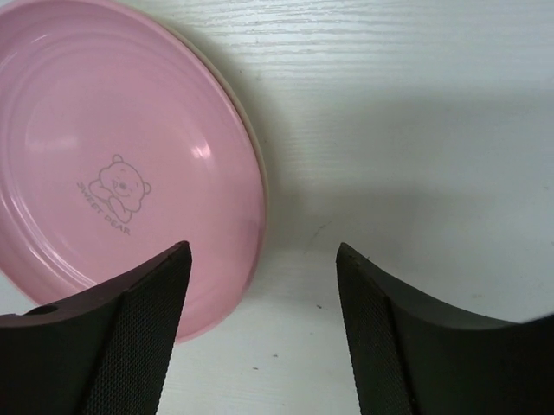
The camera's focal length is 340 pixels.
proximity winner point (357, 347) vs point (444, 157) - point (357, 347)
measured depth of point (190, 335) - 211 mm
point-to-point distance point (357, 347)–the cream plate at (265, 194) - 100 mm
estimated depth of the cream plate at (265, 194) - 189 mm
point (193, 138) observed depth - 197 mm
farther of point (112, 13) and point (510, 318) - point (510, 318)
camera range to point (199, 40) - 181 mm
